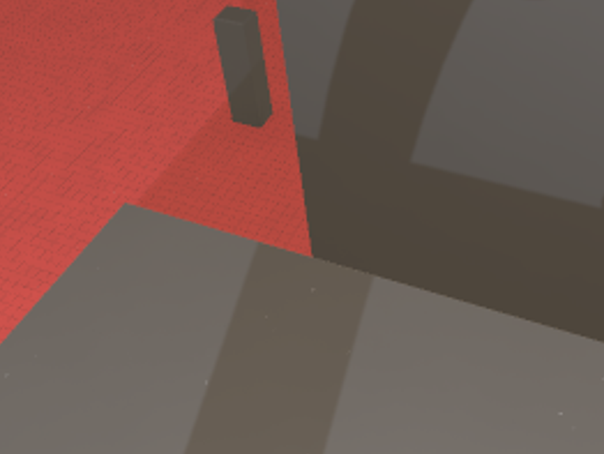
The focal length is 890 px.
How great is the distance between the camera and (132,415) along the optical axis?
50.5 centimetres

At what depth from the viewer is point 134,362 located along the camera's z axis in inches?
20.88

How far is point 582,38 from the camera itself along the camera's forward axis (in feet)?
2.17

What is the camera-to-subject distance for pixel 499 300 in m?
0.91
